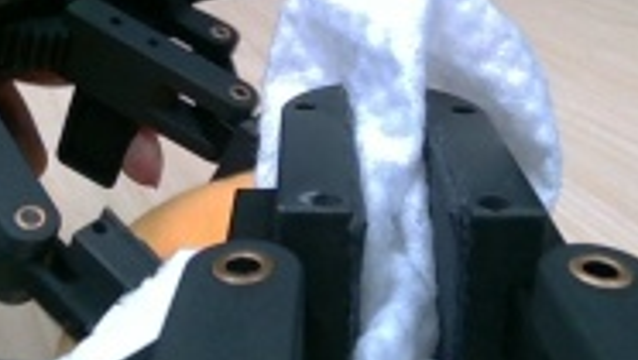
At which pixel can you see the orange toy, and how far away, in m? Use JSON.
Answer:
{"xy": [200, 210], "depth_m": 0.165}

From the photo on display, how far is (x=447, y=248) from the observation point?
80 mm

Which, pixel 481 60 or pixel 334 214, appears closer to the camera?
pixel 334 214

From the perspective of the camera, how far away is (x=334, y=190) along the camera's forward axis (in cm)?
7.6

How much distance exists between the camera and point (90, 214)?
34.7 cm

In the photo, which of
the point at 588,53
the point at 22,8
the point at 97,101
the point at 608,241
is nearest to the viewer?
the point at 22,8

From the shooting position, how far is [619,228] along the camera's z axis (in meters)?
0.33

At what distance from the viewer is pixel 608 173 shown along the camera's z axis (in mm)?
362

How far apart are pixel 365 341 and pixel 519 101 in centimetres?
4.5

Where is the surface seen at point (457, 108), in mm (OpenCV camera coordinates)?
(18, -9, 96)

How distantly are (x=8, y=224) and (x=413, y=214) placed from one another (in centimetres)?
7.6

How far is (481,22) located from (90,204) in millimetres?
286

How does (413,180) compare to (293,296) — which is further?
(413,180)

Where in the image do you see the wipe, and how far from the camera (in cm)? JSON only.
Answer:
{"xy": [399, 108], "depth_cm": 9.2}

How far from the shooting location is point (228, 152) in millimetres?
179

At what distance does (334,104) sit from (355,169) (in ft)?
0.05

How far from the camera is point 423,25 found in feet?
0.31

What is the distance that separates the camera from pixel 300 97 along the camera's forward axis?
0.10 m

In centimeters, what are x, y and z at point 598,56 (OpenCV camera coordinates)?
(17.3, -7.7, 45.9)
